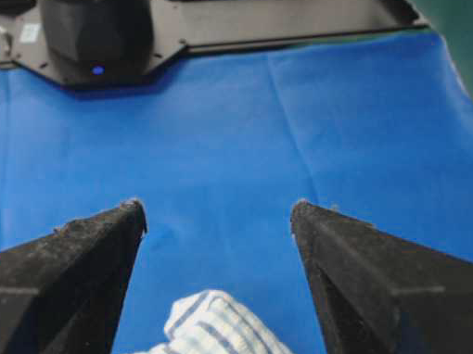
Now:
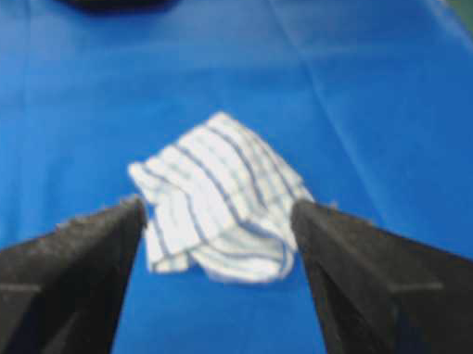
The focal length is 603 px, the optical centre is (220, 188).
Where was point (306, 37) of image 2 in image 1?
[313, 134]
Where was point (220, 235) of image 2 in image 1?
out of view
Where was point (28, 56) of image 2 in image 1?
[7, 158]
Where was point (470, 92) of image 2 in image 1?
out of view
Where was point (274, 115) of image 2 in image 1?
[278, 249]
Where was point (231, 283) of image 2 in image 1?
out of view
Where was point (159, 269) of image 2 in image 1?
out of view
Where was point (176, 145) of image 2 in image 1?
[169, 343]
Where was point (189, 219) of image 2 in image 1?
out of view
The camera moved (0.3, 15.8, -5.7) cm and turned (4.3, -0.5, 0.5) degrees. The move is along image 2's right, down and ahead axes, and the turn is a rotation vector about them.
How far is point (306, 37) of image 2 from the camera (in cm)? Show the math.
Same point in image 1: (313, 134)
Lens distortion: small
Without the rotation = (313, 134) rotated by (-4.3, 0.5, -0.5) degrees = (318, 179)
Parallax in y = 179 − 37 = 142 px
Pixels from centre = 179 − 188 = -9 px
Depth = (focal length × move down − pixels from centre × move ahead) ÷ parallax = (603 × 15.8 − (-9) × (-5.7)) ÷ 142 = (9527.4 − 51.3) ÷ 142 = 9476.1 ÷ 142 = 66.7 cm
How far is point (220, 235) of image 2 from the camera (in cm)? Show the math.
Same point in image 1: out of view, so can't triangulate
Depth by eye ≈ 41.4 cm
